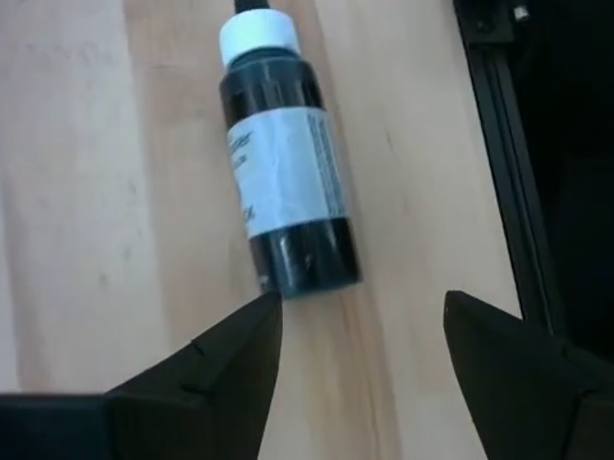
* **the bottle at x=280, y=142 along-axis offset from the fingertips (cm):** 3.4
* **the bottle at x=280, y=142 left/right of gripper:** left
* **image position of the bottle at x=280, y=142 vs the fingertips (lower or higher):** higher
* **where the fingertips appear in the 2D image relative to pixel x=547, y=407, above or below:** above
